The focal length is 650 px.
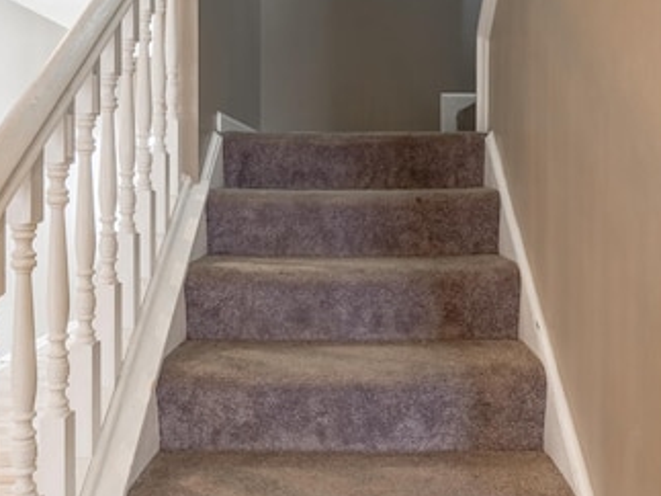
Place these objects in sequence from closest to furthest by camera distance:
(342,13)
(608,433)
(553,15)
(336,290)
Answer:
(608,433) < (553,15) < (336,290) < (342,13)

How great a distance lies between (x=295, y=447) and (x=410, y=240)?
0.70 meters

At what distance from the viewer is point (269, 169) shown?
216cm

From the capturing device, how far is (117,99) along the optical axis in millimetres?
1465

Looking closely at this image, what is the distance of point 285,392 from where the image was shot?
1.44m

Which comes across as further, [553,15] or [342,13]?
[342,13]

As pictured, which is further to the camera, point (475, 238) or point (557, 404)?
point (475, 238)

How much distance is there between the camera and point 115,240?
1370mm

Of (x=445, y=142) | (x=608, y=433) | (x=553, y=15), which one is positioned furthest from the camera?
(x=445, y=142)

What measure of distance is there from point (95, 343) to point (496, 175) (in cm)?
123

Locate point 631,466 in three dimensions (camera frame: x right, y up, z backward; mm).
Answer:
(470, -335, -1031)

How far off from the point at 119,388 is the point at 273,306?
434mm

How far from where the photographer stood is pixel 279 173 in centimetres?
217

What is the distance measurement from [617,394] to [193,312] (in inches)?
40.4

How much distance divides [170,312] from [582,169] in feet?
3.22

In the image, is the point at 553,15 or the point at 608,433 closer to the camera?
the point at 608,433

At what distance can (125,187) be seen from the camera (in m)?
1.45

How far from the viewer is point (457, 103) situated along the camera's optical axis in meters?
3.27

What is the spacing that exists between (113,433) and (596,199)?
1022 mm

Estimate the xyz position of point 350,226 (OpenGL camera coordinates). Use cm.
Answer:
(6, 7, -191)

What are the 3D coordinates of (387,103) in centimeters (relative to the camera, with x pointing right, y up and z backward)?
(30, 76, -334)

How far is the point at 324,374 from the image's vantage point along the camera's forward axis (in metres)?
1.46

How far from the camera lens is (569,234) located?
4.23ft
